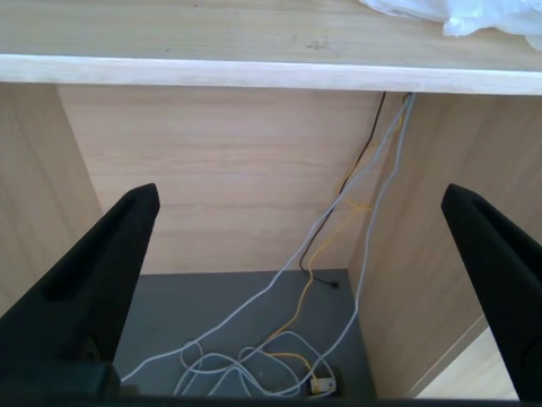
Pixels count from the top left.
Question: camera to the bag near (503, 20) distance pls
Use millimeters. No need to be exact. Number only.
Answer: 268

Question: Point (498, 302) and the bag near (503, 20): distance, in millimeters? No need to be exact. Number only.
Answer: 257

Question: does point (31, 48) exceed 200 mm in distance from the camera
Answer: yes

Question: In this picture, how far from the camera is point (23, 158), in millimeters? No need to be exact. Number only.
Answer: 626

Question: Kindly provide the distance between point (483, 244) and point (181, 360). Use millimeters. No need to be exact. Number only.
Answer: 1061

